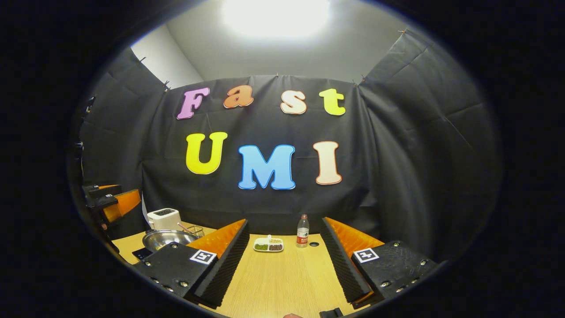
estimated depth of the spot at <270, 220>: 0.808 meters
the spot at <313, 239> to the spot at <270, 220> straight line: 0.294 meters
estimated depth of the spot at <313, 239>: 0.722 meters
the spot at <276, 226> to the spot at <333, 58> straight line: 2.465 meters
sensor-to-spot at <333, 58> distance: 1.490 meters
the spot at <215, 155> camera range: 0.825 meters
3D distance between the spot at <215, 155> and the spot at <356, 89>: 1.223 meters
